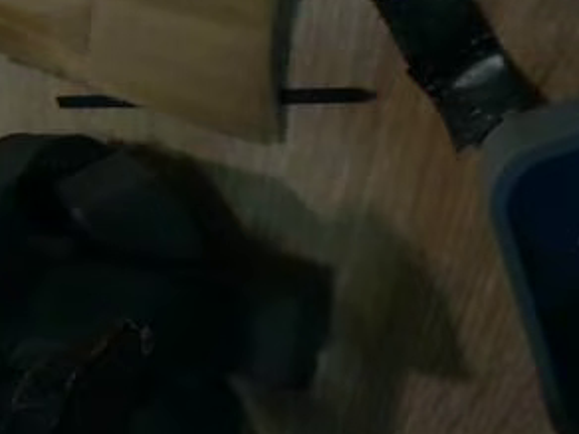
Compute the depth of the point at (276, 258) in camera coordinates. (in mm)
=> 208 millimetres
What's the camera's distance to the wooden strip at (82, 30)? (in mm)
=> 211 millimetres
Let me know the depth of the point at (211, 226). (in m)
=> 0.218 metres
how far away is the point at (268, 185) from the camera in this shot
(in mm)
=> 200 millimetres
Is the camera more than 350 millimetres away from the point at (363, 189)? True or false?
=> False
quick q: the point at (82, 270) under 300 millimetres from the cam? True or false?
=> True
